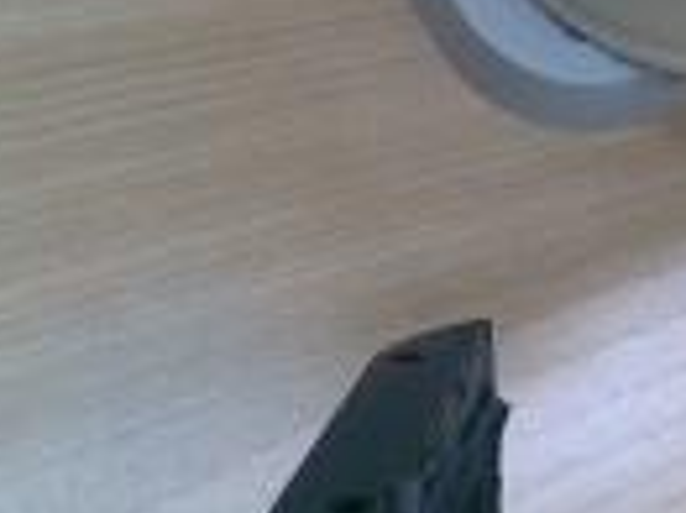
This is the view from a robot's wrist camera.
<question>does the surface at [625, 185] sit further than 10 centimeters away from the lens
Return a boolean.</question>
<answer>true</answer>
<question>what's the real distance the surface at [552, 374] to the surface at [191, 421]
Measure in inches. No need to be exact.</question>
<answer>I'd say 2 inches.</answer>
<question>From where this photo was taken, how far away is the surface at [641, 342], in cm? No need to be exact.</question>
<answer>It's about 19 centimeters away.</answer>
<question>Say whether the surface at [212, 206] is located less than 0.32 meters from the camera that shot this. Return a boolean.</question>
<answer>true</answer>
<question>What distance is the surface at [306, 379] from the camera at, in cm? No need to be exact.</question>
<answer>That's 18 centimeters.</answer>
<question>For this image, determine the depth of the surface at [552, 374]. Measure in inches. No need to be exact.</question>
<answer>It's roughly 7 inches from the lens.</answer>
